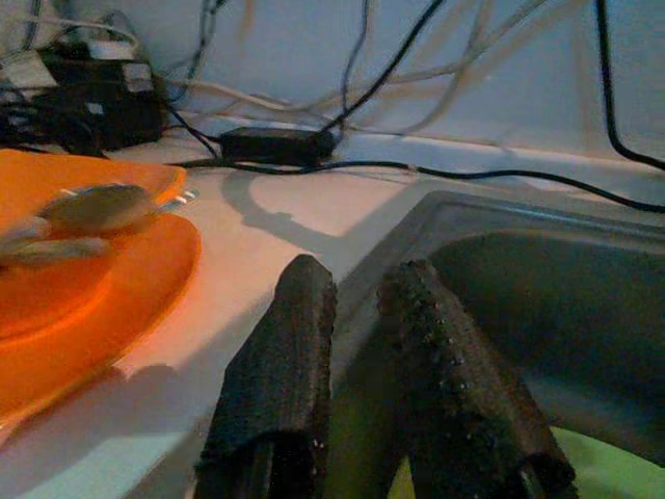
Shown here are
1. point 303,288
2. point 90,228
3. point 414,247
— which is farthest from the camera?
point 414,247

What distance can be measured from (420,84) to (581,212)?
7.53 inches

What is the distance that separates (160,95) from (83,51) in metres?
0.10

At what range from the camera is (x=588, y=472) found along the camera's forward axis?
274 millimetres

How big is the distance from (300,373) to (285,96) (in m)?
0.48

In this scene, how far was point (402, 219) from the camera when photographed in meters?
0.35

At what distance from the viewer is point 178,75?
0.57 meters

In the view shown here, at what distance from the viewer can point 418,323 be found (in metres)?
0.08

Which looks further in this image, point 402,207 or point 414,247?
point 402,207

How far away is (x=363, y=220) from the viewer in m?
0.35

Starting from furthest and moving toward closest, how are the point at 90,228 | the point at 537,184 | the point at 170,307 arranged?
the point at 537,184 → the point at 170,307 → the point at 90,228

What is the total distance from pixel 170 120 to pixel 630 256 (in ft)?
1.80

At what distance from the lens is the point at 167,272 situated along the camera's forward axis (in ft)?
0.80

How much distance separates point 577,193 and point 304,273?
0.38m

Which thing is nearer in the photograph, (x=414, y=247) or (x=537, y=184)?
(x=414, y=247)

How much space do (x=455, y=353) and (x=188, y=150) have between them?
518 mm

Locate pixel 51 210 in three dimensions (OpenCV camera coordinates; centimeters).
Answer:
(-8.6, -1.1, 12.7)

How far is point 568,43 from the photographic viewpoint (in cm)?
34.1

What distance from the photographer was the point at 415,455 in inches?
2.82

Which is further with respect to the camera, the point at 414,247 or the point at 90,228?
the point at 414,247

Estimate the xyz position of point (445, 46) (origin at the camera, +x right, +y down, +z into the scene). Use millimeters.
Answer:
(104, -183, 383)

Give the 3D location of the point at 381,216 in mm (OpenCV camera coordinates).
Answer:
(42, -24, 357)

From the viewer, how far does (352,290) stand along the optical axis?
254 mm
